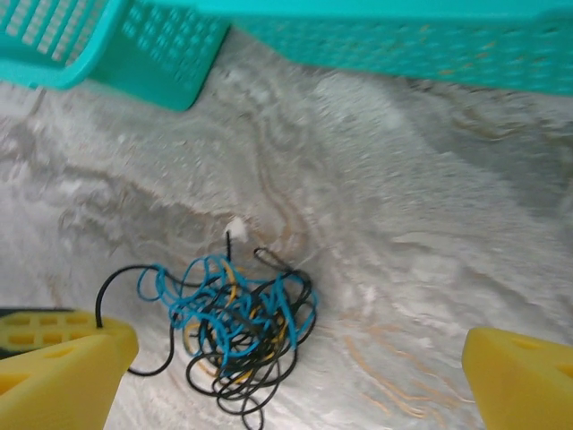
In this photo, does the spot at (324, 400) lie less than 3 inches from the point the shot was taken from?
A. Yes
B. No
B
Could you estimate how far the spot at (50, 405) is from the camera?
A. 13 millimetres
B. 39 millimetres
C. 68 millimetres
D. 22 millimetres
C
